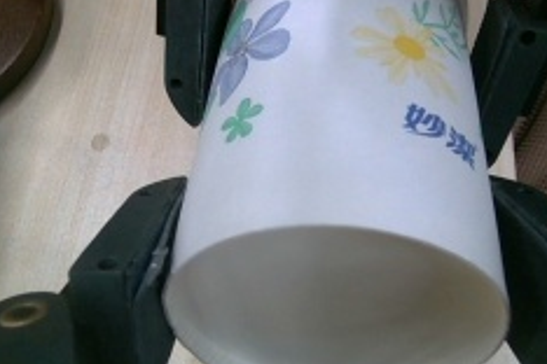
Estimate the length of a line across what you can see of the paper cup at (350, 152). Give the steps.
True span ≈ 4.2 cm
Edge pixels: (192, 174), (479, 135)
Apparent span = √((479 − 192)² + (174 − 135)²) = 290 px
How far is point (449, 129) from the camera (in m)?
0.069
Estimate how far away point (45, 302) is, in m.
0.063
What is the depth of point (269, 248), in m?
0.060
